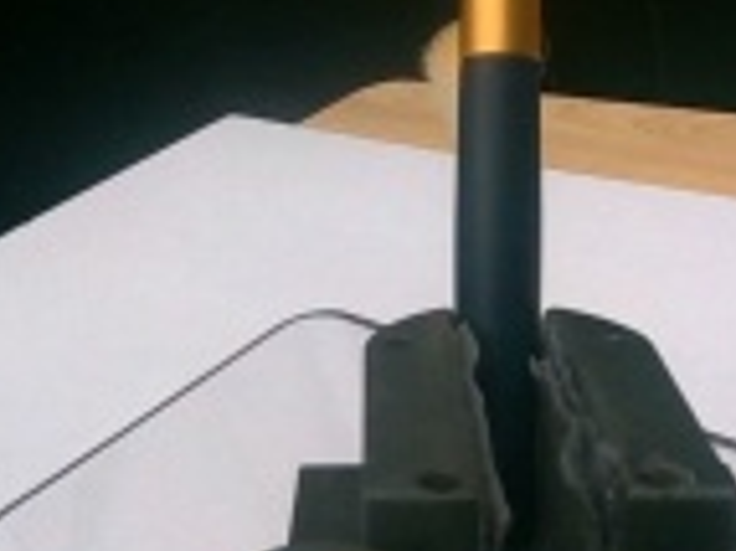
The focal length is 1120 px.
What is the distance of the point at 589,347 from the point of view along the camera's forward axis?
9.4 centimetres

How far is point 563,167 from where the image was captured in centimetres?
47.7

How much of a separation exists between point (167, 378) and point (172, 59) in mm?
857

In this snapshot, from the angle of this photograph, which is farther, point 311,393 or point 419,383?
point 311,393

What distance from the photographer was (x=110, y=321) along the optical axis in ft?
1.396

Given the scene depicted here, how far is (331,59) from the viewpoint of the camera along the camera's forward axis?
1326mm

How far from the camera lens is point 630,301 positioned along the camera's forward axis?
34.2cm

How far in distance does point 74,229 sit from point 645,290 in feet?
0.927

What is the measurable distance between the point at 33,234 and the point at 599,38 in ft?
3.799

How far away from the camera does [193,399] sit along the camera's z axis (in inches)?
6.17

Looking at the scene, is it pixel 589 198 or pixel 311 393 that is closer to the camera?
pixel 311 393

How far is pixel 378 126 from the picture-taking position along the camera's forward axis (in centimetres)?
58.3

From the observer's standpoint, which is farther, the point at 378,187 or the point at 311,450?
the point at 378,187

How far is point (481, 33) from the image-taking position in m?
0.095

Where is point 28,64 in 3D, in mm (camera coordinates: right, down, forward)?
(-318, -196, 1072)

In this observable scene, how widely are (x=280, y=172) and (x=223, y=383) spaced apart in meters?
0.362

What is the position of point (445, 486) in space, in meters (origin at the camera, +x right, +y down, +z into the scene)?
(0.005, 0.015, 0.078)
